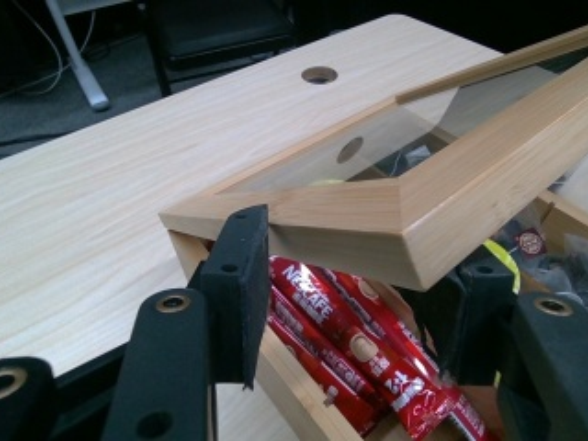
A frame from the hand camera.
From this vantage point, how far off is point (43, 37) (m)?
around 1.797 m
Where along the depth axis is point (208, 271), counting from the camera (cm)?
around 7.7 cm
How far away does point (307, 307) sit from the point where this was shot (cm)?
around 22.1 cm
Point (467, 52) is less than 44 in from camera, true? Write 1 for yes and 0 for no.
1
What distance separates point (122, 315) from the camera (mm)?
around 309 mm
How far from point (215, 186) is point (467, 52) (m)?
around 0.492 m
